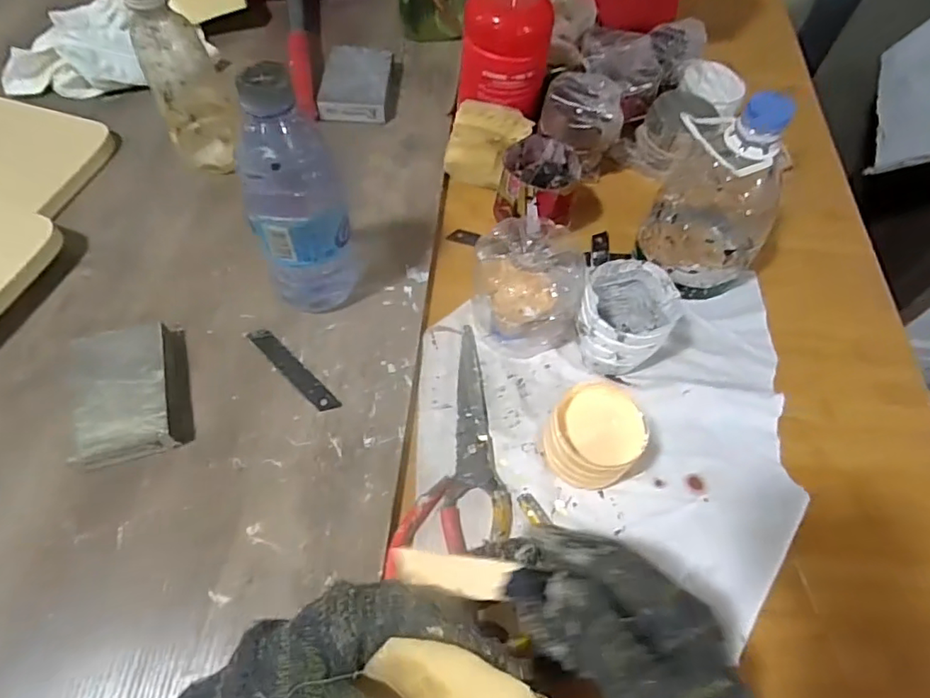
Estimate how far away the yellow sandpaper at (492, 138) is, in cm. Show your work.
Edge pixels: (498, 105), (476, 186)
Real size ≈ 8.3 cm
Apparent size = √((498 − 476)² + (186 − 105)²) = 84 px
Focal length ≈ 550 px
Distance = focal length × real size / apparent size = 550 × 8.3 / 84 = 54.3 cm
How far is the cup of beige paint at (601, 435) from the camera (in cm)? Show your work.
Edge pixels: (595, 380), (595, 490)
Real size ≈ 8.0 cm
Apparent size = 490 − 380 = 110 px
Distance = focal length × real size / apparent size = 550 × 8.0 / 110 = 40.0 cm
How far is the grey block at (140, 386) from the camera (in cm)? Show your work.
Edge pixels: (131, 326), (131, 459)
Real size ≈ 9.6 cm
Apparent size = 459 − 326 = 133 px
Distance = focal length × real size / apparent size = 550 × 9.6 / 133 = 39.7 cm
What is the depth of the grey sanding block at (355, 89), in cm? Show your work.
Edge pixels: (354, 45), (354, 122)
Real size ≈ 8.1 cm
Apparent size = 122 − 45 = 77 px
Distance = focal length × real size / apparent size = 550 × 8.1 / 77 = 57.9 cm
